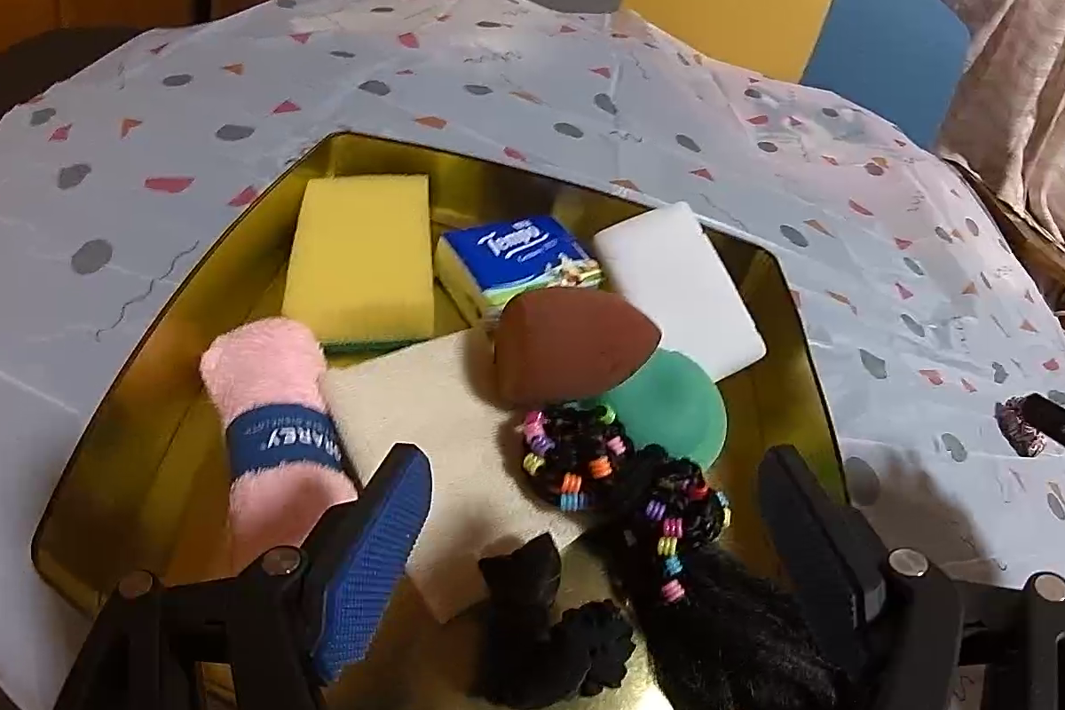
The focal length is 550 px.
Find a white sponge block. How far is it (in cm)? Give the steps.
Location: (660, 261)
Edges: (635, 216), (721, 378)
Apparent span = √((721 − 635)² + (378 − 216)²) = 183 px
Physical span ≈ 9.6 cm
Distance = focal length × physical span ÷ apparent span = 550 × 9.6 ÷ 183 = 28.9 cm
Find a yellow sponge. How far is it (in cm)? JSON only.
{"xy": [360, 261], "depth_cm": 23.7}
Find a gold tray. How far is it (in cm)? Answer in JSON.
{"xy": [143, 489], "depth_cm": 14.5}
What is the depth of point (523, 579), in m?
0.153
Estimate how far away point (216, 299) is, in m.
0.193
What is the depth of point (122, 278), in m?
0.213
